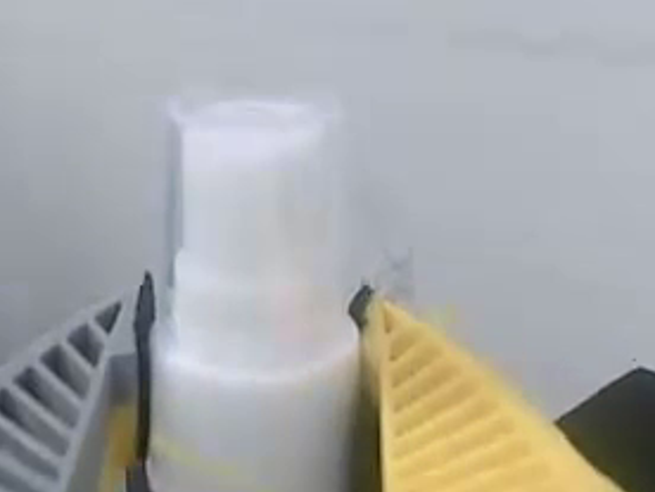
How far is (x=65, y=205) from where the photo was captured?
1338mm

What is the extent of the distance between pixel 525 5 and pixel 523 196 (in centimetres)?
14.3

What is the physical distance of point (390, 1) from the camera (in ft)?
2.812

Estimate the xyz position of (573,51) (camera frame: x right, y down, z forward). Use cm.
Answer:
(17.1, -13.5, 74.9)

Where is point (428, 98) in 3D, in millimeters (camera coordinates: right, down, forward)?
(81, -117, 858)

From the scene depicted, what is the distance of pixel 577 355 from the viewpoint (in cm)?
82.2

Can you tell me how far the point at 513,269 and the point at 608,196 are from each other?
0.109 meters

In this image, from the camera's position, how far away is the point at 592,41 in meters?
0.736

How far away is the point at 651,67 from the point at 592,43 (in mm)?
46

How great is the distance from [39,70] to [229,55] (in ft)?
1.252

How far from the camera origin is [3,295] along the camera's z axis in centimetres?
153.2

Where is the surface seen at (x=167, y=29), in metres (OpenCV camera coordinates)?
(-0.165, -0.222, 1.087)

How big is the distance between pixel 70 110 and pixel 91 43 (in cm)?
10.9

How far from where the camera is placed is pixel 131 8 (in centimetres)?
112.0

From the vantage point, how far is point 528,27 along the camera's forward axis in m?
0.769

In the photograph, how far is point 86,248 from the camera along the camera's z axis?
4.371 ft

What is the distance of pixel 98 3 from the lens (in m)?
1.162
